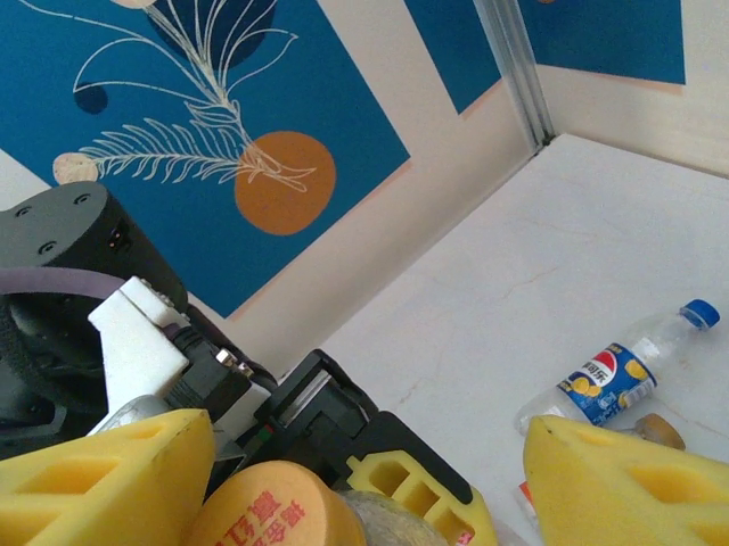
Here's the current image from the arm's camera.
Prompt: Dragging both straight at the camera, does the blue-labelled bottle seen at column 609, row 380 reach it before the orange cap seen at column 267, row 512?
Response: no

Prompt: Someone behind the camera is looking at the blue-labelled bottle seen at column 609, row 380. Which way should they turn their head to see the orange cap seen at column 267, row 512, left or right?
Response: left

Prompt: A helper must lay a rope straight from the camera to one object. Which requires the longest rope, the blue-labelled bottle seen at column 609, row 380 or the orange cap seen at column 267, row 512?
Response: the blue-labelled bottle

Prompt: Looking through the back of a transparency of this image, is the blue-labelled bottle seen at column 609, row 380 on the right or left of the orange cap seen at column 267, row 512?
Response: left

